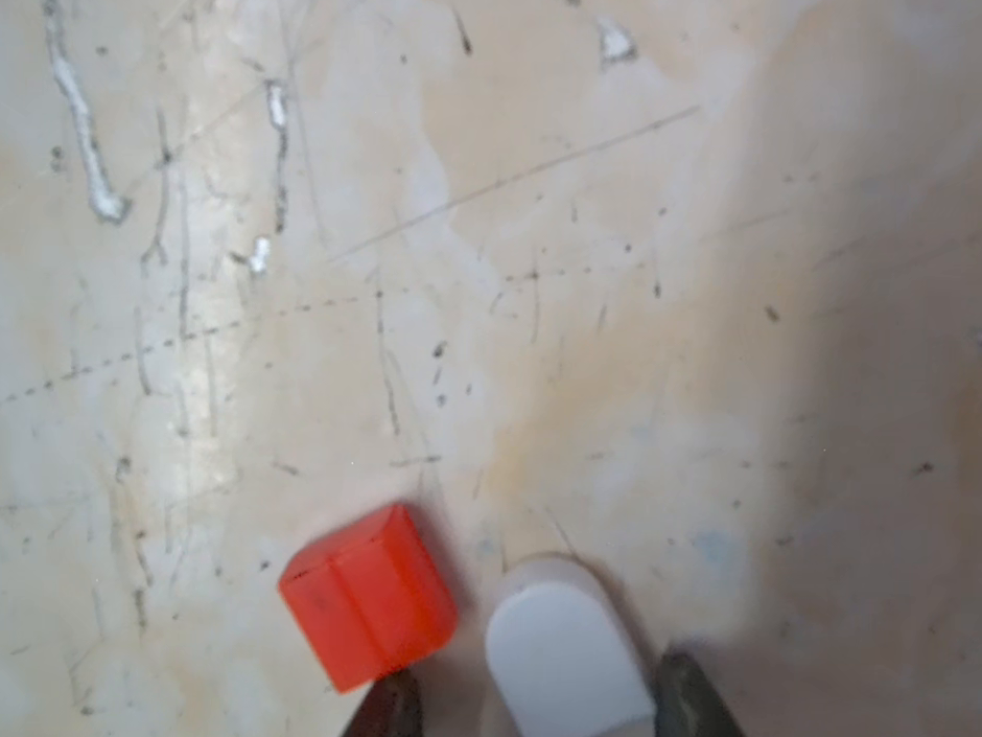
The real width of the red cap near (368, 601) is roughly 2 centimeters.
